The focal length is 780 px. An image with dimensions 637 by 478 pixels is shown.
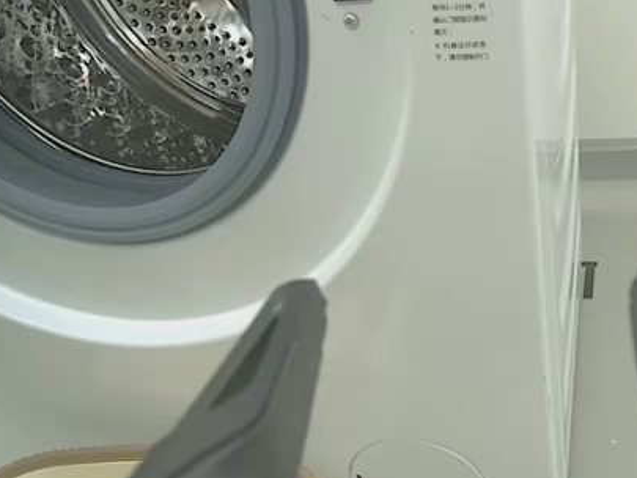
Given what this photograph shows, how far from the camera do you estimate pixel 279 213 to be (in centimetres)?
51.8

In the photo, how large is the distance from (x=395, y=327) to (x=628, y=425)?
0.327m

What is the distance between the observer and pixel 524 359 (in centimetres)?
49.4

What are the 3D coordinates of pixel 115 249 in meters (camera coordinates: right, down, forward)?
(-0.138, 0.006, 0.583)

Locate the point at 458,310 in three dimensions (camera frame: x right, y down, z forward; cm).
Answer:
(8.8, 4.6, 49.1)

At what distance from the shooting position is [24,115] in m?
0.624

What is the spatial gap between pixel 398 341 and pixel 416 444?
0.096 meters

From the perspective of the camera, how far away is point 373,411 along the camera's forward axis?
1.848 ft

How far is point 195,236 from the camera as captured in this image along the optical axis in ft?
1.818

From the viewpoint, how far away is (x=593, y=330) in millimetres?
827

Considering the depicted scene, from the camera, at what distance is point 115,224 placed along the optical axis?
56.8 centimetres

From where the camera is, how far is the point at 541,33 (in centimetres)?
41.9

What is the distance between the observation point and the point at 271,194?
1.683ft

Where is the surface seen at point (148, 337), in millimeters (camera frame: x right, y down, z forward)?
(-118, 69, 596)
